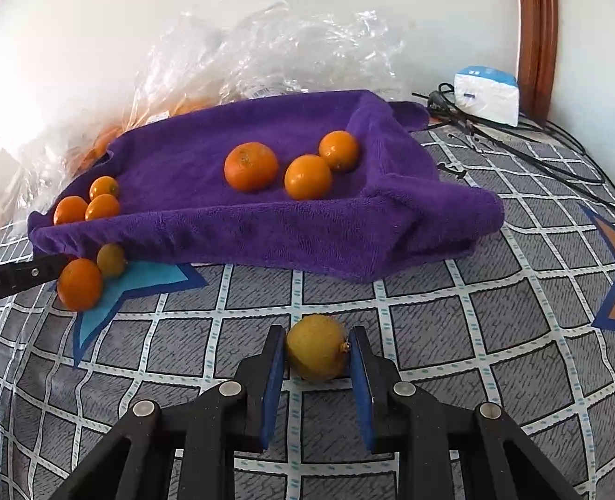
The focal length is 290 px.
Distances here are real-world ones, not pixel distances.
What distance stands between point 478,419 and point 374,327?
72 mm

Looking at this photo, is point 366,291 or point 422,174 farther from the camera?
point 422,174

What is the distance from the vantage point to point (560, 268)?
0.12 metres

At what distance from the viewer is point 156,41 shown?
0.31 meters

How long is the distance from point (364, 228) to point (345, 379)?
0.227 ft

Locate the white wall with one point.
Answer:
[78, 37]

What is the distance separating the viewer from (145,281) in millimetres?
172

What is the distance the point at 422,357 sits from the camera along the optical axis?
112 mm

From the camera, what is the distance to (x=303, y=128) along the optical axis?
0.28 meters

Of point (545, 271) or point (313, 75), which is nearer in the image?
point (545, 271)

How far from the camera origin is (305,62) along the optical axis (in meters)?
0.34

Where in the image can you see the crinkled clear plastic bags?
[293, 47]

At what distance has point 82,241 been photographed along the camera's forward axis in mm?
178

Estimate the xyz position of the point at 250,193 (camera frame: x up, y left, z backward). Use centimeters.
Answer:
(4.2, 4.3, -21.0)

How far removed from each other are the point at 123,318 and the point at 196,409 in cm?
12.4

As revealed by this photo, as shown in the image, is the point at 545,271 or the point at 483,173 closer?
the point at 545,271

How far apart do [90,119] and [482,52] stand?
30.25 inches

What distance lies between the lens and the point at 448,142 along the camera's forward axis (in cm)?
23.6

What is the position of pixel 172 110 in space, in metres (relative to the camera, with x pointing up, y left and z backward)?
(0.207, 0.199, -0.354)
